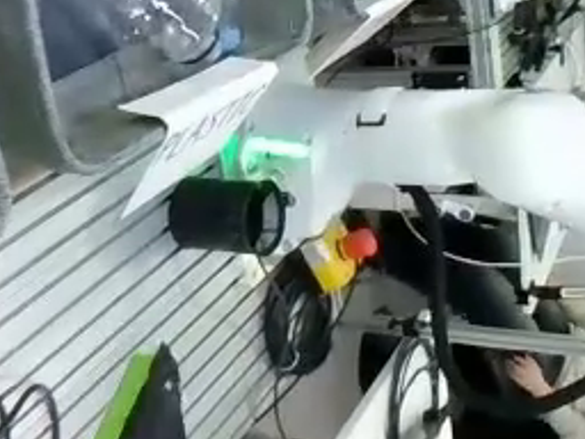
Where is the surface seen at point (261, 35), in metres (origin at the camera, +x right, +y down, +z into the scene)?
(-0.026, -0.147, 0.653)

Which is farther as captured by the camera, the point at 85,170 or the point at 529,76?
the point at 529,76

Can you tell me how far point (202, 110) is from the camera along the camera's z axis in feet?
1.75

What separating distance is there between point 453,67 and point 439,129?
4.577ft

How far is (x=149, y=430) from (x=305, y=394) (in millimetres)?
1121

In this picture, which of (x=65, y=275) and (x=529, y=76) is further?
(x=529, y=76)

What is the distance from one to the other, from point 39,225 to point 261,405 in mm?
472

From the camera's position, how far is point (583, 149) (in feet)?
2.62

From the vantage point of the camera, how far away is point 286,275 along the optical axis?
3.531 feet

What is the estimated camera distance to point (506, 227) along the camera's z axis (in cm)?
224.6

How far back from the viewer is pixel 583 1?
265.8 cm

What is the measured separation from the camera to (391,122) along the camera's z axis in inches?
35.58

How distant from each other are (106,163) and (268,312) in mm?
633

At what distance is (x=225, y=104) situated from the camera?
0.56m

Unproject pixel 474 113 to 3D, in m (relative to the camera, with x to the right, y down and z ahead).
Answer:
(0.193, -0.113, 0.861)

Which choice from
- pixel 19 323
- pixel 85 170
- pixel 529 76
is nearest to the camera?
pixel 85 170

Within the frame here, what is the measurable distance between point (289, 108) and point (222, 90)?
0.41 metres

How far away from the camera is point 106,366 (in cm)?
81.1

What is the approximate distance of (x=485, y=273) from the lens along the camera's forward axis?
2162mm

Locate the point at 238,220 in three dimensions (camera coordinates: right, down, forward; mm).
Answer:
(-56, 1, 864)

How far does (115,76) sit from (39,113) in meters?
0.16

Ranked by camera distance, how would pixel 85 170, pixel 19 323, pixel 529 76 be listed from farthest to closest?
pixel 529 76 > pixel 19 323 > pixel 85 170
